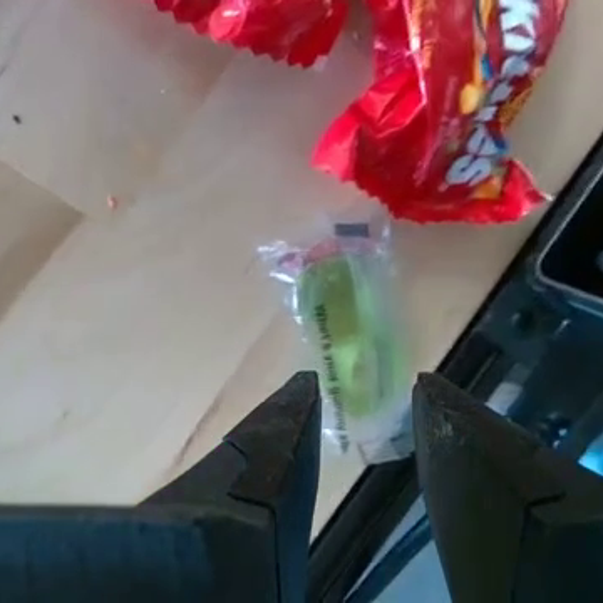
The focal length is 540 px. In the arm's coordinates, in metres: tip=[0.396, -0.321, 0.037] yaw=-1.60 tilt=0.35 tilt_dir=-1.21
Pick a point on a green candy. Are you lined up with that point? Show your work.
Green candy: at (344, 344)
Spot straight below the gripper: (321, 355)
Gap right in the image ≈ 0.006 m
Gap up in the image ≈ 0.003 m
Image right, in the arm's axes = (cos(yaw), sin(yaw)) = (cos(-1.60), sin(-1.60)) = (-0.029, -1.000)
Image up, in the arm's axes = (-sin(yaw), cos(yaw)) = (1.000, -0.029)
Move = gap right × image right + gap up × image up = 0.006 × (-0.029, -1.000) + 0.003 × (1.000, -0.029) = (0.003, -0.006) m
Goal = tip + move = (0.396, -0.321) + (0.003, -0.006) = (0.399, -0.327) m
Length of the move = √(0.003² + (-0.006)²) = 0.007 m
Lined up (within 0.02 m)? 0.007 < 0.02, so yes
